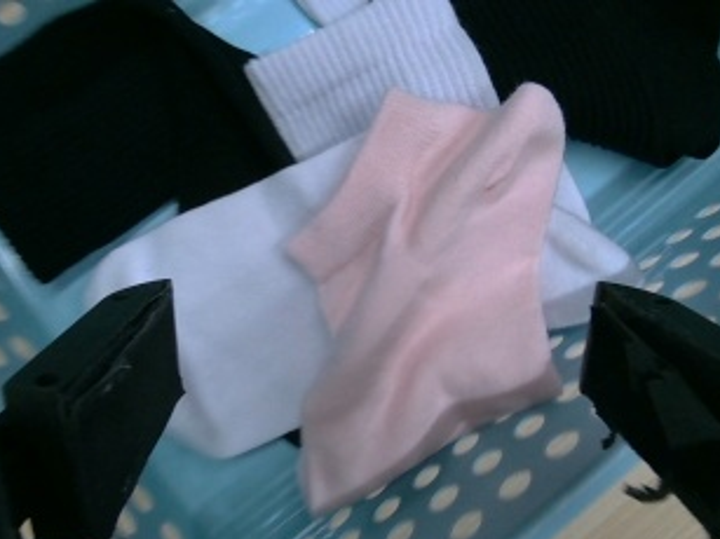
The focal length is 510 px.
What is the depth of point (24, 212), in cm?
17.1
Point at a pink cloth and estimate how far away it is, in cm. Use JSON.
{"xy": [416, 251], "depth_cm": 14.8}
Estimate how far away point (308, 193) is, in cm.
16.8
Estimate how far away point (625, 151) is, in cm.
18.2
